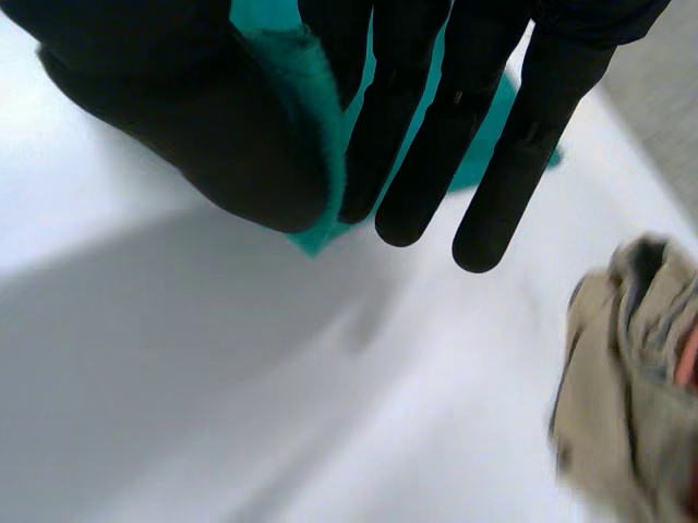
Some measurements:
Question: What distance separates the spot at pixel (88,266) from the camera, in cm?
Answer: 14.7

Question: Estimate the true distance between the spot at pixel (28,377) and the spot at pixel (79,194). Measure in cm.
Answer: 6.5

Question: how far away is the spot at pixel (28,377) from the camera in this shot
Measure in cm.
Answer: 12.7

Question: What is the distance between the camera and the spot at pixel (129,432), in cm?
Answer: 13.5

